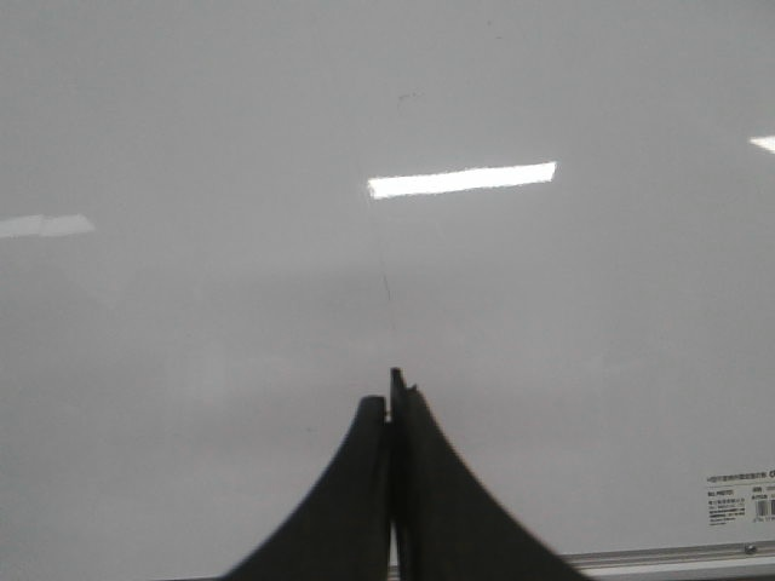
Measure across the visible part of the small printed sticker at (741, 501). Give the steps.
Physical span ~ 2.6 cm
Opposite edges: (740, 474), (743, 523)
Span in the image = sqrt((743 - 740)**2 + (523 - 474)**2) = 49 px
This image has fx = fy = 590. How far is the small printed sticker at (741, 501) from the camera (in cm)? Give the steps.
Distance = focal length * physical span / span in the image = 590 * 2.6 / 49 = 31.3 cm
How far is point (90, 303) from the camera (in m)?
0.315
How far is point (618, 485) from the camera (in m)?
0.309
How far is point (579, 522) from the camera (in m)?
0.313
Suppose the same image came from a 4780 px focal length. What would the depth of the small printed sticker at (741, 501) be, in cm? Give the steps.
Distance = focal length * physical span / span in the image = 4780 * 2.6 / 49 = 253.6 cm
